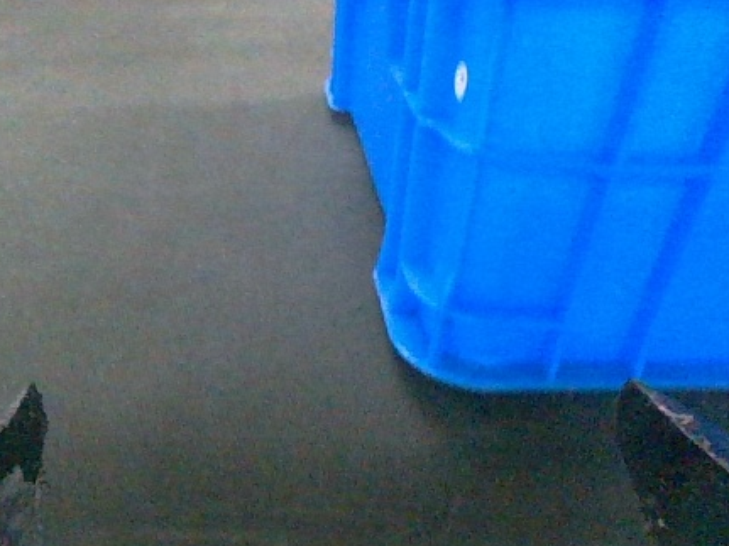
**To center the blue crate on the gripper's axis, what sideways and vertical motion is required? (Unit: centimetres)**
7.0 cm right; 1.9 cm up

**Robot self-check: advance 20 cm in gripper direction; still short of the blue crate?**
Nope

